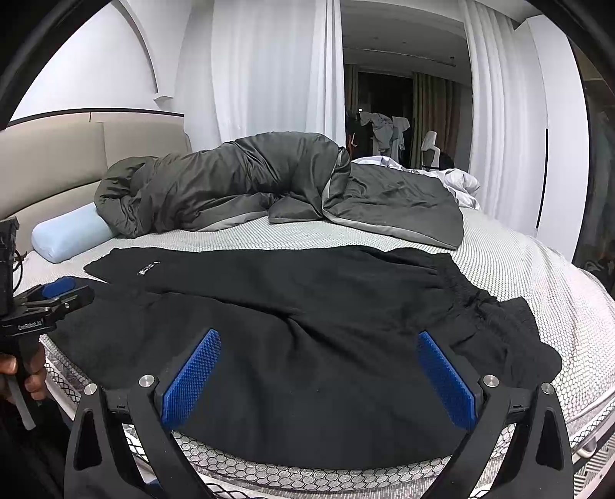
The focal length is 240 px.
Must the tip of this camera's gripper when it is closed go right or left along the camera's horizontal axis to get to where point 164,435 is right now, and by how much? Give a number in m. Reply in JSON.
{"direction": "left", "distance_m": 0.041}

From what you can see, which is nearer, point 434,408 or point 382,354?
point 434,408

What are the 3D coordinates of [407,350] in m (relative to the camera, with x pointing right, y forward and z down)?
(0.102, 0.230, 0.098)

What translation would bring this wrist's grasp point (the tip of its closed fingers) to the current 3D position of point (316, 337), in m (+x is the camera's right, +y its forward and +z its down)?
(0.002, 0.131, 0.051)

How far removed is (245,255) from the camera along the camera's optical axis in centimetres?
49.4

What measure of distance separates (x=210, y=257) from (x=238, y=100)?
221.4 cm

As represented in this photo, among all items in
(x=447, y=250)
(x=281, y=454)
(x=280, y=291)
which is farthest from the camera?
(x=447, y=250)

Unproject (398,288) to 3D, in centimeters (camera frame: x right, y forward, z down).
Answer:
(13.8, 36.9, 4.5)

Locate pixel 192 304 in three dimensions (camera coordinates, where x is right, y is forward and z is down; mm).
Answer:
(-170, 295, 62)

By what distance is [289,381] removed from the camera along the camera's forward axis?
0.201 m

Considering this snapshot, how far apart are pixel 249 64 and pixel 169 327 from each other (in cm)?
263.6

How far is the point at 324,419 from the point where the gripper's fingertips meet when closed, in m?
0.101

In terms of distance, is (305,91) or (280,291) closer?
(280,291)

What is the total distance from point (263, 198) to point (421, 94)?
4661mm

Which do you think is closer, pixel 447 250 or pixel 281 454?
pixel 281 454

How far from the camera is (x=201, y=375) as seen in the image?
86mm

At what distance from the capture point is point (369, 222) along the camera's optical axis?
722 millimetres

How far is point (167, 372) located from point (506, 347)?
32.7cm

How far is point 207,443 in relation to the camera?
0.443 ft

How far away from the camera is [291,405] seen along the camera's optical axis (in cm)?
17.6

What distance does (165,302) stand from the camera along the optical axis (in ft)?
0.962

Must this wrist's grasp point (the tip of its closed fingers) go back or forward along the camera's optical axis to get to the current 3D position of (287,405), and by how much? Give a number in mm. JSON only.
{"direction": "forward", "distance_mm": 47}

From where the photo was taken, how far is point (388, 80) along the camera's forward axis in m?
3.605

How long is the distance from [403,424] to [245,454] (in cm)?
12.9

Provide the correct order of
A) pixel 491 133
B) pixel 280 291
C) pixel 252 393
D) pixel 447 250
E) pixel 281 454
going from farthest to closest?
pixel 491 133
pixel 447 250
pixel 280 291
pixel 252 393
pixel 281 454

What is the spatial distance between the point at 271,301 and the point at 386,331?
165mm

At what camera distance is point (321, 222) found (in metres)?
0.826
